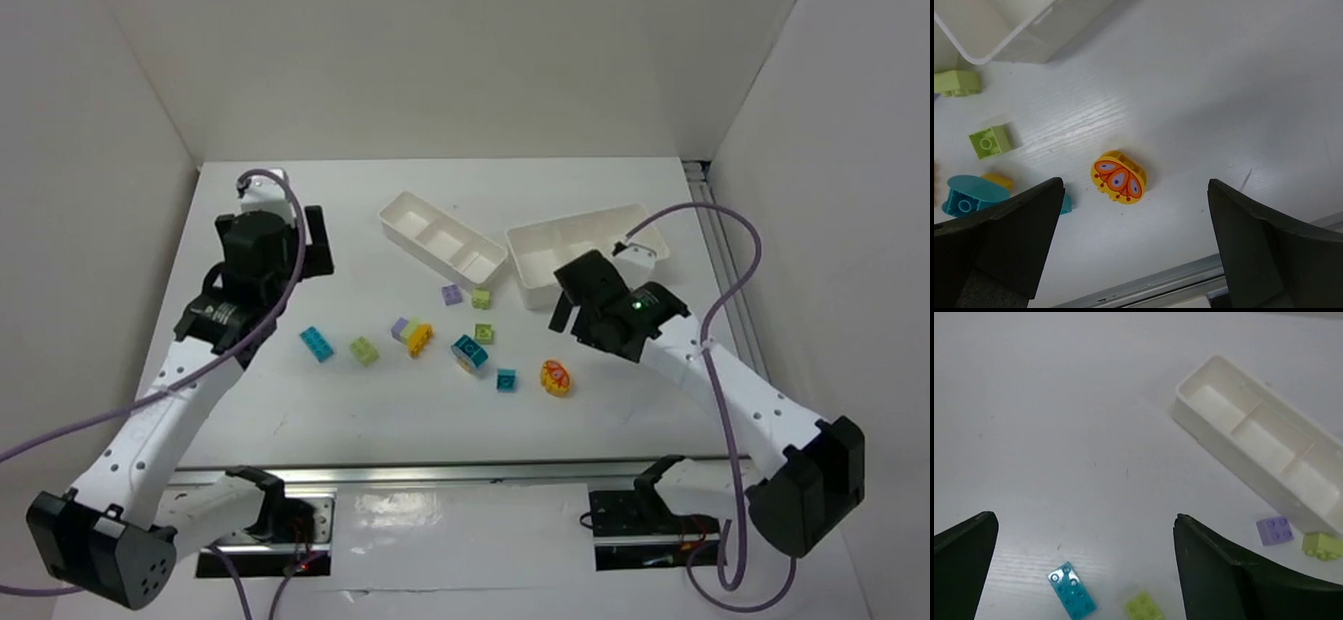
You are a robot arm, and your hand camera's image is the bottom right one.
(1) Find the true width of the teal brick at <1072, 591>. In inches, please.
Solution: About 1.3 in across.
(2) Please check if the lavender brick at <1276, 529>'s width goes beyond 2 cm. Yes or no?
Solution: Yes
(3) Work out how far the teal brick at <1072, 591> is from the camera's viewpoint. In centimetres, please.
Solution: The camera is 36.5 cm from the teal brick at <1072, 591>.
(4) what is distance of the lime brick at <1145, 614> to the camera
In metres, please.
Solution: Close to 0.358 m.
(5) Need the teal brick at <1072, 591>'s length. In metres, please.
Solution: It's 0.063 m long.
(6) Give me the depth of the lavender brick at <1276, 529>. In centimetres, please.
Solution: The depth is 39.0 cm.
